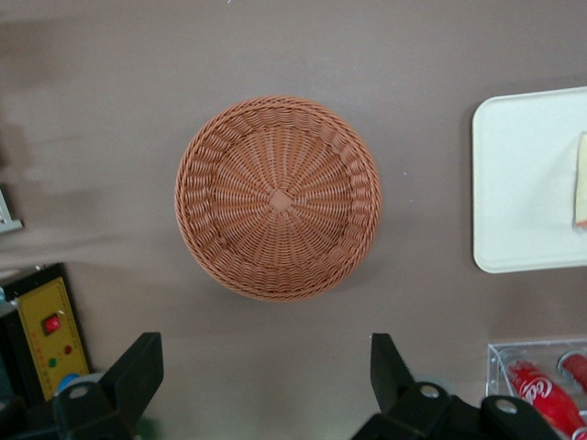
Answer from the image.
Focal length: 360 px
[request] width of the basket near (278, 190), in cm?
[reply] About 29.0 centimetres.
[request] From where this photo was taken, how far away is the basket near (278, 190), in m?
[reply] Maybe 0.546 metres.
